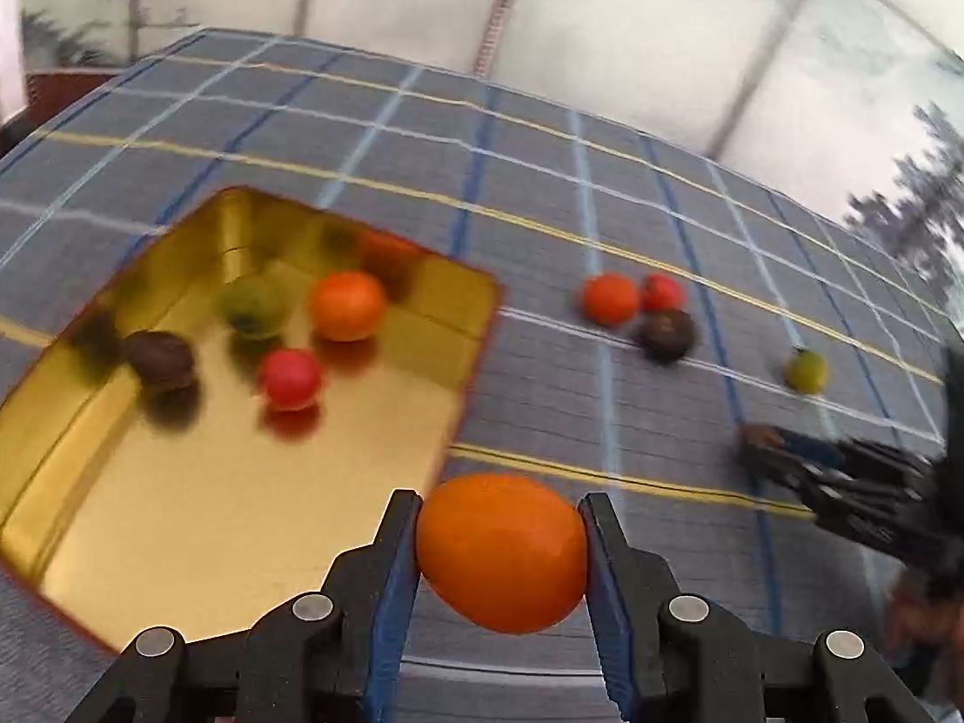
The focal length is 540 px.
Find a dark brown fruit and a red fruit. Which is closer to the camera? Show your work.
Dark brown fruit: at (666, 337), depth ≈ 33.8 cm
Red fruit: at (289, 376), depth ≈ 22.8 cm
Comparison: 22.8 < 33.8
Closer: red fruit
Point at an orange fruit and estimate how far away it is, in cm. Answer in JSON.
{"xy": [502, 545], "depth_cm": 9.7}
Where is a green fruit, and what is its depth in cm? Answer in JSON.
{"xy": [256, 309], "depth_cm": 24.4}
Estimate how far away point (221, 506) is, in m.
0.204
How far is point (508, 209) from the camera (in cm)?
42.0
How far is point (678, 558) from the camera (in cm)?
25.3
